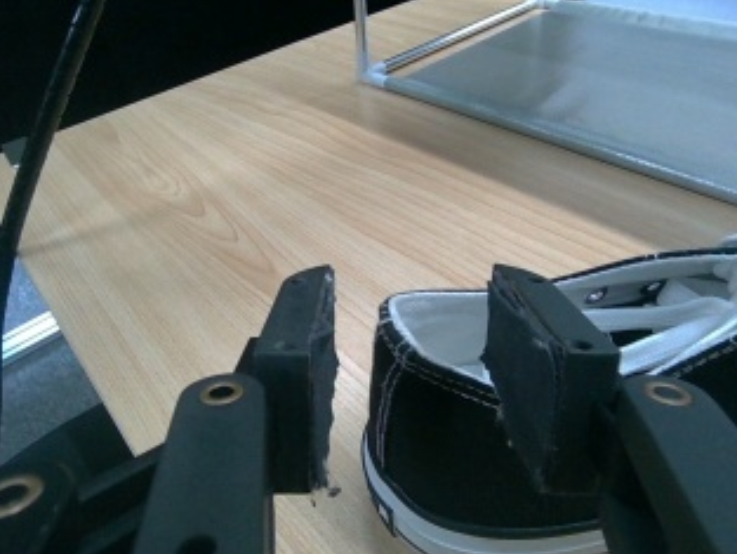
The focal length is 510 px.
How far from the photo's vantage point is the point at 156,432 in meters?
0.209

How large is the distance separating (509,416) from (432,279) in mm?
169

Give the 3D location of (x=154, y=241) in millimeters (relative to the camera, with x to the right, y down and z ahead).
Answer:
(-129, -21, 307)

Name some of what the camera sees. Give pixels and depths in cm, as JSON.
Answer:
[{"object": "bench", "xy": [224, 196], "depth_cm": 33.6}]

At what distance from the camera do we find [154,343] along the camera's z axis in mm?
246

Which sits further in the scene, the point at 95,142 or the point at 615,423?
the point at 95,142

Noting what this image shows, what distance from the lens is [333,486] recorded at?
18.4 centimetres

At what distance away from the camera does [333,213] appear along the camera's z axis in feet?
1.010

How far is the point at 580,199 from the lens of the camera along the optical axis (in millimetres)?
293

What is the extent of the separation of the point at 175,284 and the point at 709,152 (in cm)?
32.6

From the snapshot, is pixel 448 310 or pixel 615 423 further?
pixel 448 310

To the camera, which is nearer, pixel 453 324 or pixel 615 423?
pixel 615 423

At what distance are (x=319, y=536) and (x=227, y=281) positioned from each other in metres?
0.144

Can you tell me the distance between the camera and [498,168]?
326mm

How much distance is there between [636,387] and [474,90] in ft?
1.248

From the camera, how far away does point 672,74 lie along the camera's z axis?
1.299 feet

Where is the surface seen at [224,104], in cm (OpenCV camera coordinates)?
(-12.5, -15.0, 44.6)

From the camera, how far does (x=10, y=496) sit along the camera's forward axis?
5.4 cm
